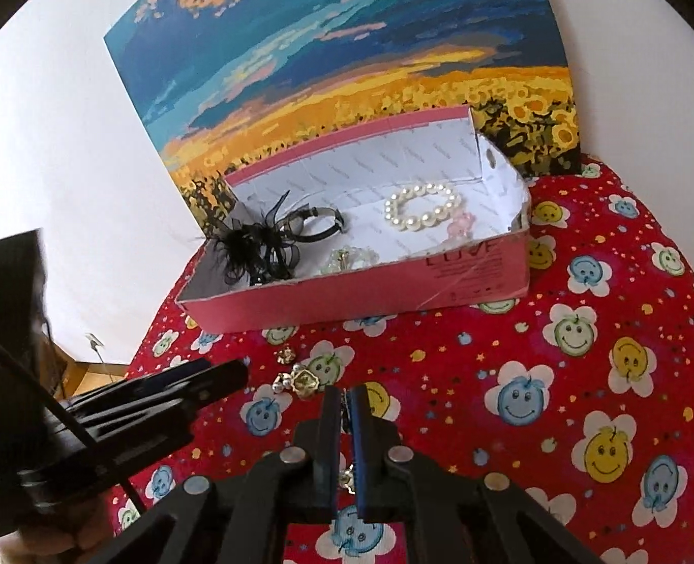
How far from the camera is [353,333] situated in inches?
8.26

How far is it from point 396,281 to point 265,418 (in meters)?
0.122

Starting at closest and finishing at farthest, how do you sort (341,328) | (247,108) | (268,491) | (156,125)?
(268,491)
(341,328)
(247,108)
(156,125)

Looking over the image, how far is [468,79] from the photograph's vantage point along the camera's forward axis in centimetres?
23.2

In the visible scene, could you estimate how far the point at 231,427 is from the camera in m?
0.189

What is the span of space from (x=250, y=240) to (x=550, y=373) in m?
0.243

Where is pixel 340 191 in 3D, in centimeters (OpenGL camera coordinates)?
(-0.6, 9.9, -33.2)

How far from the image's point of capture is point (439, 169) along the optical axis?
28.9 cm

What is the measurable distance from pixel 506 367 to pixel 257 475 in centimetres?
14.1

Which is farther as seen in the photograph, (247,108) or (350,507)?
(247,108)

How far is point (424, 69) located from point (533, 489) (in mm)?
324

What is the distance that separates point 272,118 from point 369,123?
4.32 inches

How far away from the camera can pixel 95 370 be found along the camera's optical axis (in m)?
1.373

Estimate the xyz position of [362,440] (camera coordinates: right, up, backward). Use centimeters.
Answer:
(0.5, -4.5, -8.1)

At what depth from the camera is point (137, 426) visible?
8.7 cm

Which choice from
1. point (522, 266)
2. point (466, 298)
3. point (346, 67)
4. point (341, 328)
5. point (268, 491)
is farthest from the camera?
point (346, 67)

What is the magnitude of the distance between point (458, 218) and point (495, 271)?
96mm

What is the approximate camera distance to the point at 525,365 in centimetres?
14.7

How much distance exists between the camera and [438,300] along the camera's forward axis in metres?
0.191

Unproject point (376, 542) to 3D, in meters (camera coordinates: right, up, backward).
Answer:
(0.015, -0.121, -0.109)

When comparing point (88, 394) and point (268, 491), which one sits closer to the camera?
point (268, 491)

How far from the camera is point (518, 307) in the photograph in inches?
6.89

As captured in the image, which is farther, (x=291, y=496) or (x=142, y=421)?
(x=142, y=421)
